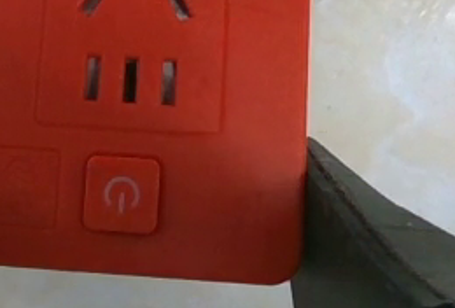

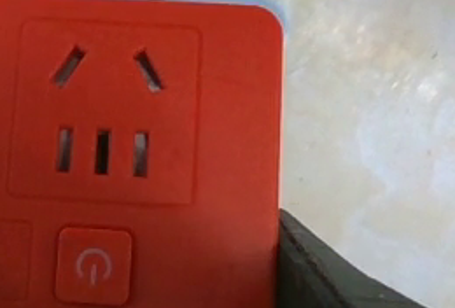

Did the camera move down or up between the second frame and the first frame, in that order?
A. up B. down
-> B. down
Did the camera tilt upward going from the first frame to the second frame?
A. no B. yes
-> B. yes
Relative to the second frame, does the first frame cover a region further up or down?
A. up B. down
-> B. down
